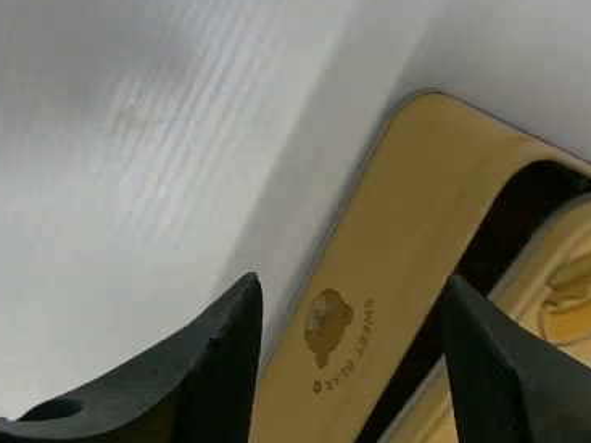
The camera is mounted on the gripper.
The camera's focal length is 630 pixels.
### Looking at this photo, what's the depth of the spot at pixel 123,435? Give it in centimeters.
~6.4 centimeters

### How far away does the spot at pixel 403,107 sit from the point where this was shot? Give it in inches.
~8.8 inches

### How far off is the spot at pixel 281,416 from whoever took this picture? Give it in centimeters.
~23.4 centimeters

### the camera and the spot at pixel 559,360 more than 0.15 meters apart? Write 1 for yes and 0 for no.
0

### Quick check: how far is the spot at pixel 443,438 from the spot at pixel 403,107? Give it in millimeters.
~112 millimeters

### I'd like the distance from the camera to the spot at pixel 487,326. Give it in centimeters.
~10.8 centimeters

